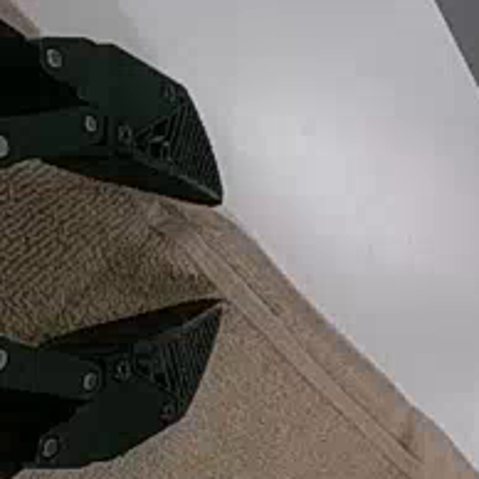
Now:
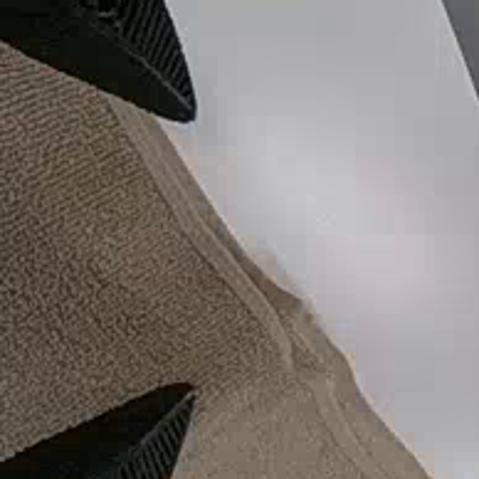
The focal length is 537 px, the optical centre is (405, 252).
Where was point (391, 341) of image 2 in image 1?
[340, 271]
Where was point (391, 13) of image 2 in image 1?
out of view
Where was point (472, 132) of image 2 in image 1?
[421, 23]
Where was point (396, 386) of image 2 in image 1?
[352, 323]
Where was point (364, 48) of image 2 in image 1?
out of view
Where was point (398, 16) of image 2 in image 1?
out of view
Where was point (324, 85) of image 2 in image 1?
out of view
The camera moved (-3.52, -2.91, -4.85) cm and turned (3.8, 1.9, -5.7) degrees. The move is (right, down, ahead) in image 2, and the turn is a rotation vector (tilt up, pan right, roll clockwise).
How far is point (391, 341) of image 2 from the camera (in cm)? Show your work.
Match in image 1: (340, 271)
Lens distortion: small
With the camera's turn undone = (340, 271) rotated by (-3.8, -1.9, 5.7) degrees = (318, 299)
Disparity in x = 318 - 391 = -73 px
Pixels from centre = 318 - 405 = -87 px
Depth = (focal length * move right - pixels from centre * move ahead) / disparity = (537 * (-3.52) - (-87) * (-4.85)) / (-73) = (-1890.24 - 421.95) / (-73) = -2312.19 / (-73) = 31.7 cm
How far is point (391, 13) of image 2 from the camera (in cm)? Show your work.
Match in image 1: out of view, so can't triangulate
Depth ≈ 30.6 cm
